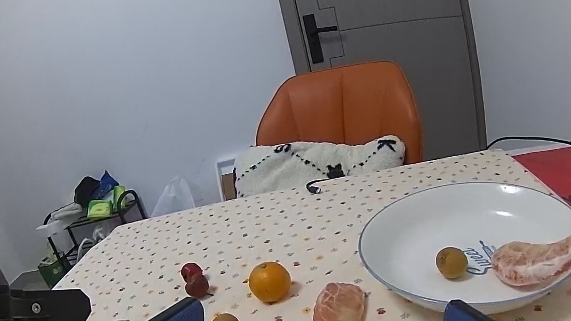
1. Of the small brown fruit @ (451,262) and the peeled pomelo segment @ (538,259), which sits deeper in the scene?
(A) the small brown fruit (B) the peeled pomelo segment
(A) the small brown fruit
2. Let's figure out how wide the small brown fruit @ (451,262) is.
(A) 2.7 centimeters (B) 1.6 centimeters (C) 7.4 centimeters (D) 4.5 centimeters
(A) 2.7 centimeters
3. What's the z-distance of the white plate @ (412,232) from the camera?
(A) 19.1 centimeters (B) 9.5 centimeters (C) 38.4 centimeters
(C) 38.4 centimeters
